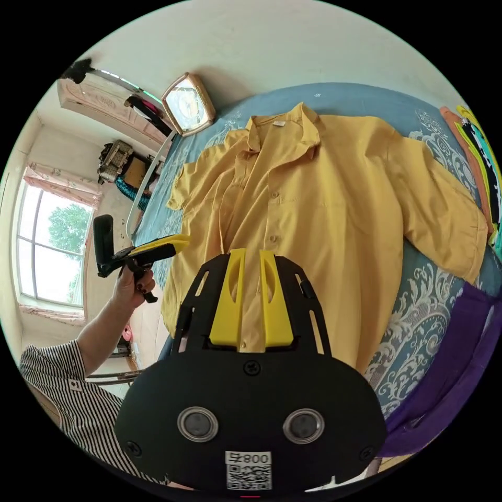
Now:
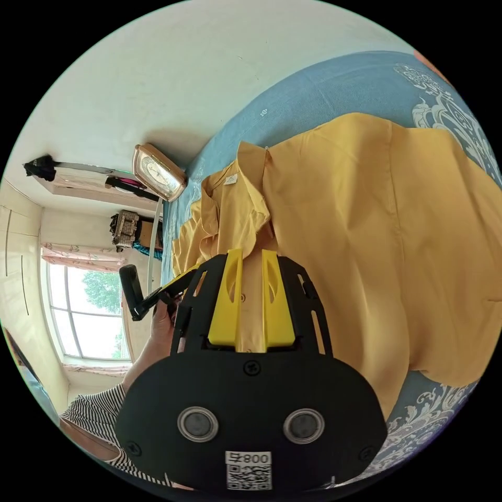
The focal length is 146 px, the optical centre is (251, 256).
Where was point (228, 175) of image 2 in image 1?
[277, 120]
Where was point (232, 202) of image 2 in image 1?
[278, 136]
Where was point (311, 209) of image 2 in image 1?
[343, 149]
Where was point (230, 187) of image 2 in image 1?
[277, 127]
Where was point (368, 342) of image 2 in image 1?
[376, 214]
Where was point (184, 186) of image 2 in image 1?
[211, 123]
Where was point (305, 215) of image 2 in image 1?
[339, 150]
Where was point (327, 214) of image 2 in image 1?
[352, 153]
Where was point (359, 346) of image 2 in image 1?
[371, 216]
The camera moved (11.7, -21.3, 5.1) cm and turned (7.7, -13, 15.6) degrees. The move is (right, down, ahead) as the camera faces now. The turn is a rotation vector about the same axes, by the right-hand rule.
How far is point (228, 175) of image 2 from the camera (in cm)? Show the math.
Same point in image 1: (277, 120)
Lens distortion: too large to triangulate
Depth by eye ≈ 36.7 cm
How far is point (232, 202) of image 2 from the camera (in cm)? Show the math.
Same point in image 1: (278, 136)
Lens distortion: too large to triangulate
Depth by eye ≈ 34.2 cm
